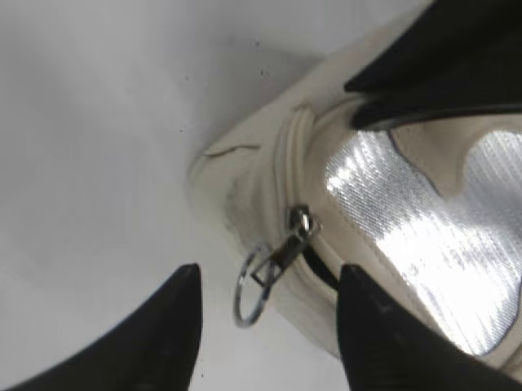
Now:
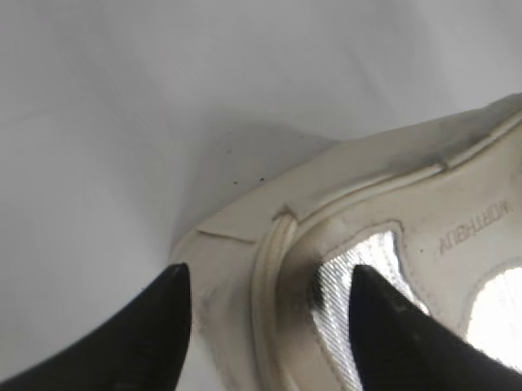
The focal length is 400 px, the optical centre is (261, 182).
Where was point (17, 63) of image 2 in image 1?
out of view
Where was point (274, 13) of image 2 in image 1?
out of view
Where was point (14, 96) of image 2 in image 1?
out of view
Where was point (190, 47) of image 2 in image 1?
out of view
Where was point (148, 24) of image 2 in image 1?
out of view
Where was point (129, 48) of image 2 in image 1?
out of view
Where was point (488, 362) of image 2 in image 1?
on the gripper
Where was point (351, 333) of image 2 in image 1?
on the gripper
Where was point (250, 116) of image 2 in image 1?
out of view
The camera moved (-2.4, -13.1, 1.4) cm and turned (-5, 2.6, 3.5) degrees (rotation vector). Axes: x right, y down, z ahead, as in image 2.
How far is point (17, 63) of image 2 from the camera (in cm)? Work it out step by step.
In image 1: out of view, so can't triangulate
Estimated depth ≈ 22.8 cm
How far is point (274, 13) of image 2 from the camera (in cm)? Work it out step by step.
In image 1: out of view, so can't triangulate
Estimated depth ≈ 29.6 cm
